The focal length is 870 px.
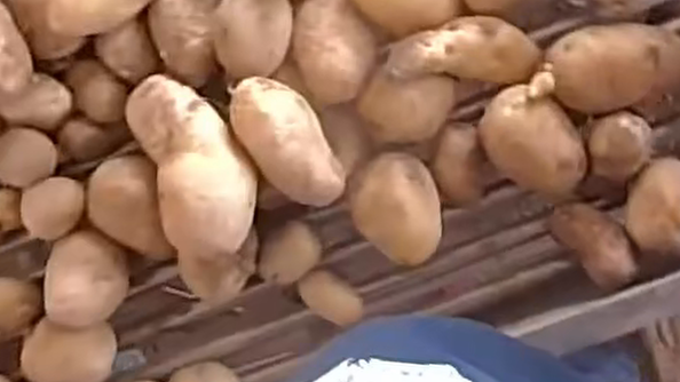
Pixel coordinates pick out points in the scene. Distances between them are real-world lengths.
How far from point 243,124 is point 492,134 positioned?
0.17 meters

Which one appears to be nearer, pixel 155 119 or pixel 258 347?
pixel 155 119

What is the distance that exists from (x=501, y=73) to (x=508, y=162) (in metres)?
0.07

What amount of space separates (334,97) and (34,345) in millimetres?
284

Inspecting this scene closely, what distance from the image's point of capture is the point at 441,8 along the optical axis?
1.999 ft

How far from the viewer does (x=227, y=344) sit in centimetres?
66.2

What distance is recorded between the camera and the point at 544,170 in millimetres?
590

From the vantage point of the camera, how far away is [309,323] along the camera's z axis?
65.8 centimetres

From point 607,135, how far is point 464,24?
127mm

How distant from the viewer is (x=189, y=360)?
0.67 m

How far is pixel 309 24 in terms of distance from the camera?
23.85 inches

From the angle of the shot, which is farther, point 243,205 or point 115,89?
point 115,89

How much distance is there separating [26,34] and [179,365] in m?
0.27

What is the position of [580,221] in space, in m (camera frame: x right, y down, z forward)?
(0.171, 0.022, 0.604)

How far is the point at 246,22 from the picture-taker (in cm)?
59.8

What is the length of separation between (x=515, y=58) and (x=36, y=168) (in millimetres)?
357

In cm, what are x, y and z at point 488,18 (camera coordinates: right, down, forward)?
(10.6, -12.3, 61.1)

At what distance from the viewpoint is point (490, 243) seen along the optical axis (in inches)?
25.98

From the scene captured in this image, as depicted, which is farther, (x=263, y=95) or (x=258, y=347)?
(x=258, y=347)

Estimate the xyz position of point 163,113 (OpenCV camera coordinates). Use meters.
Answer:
(-0.116, -0.051, 0.581)

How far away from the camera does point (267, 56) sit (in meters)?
0.60
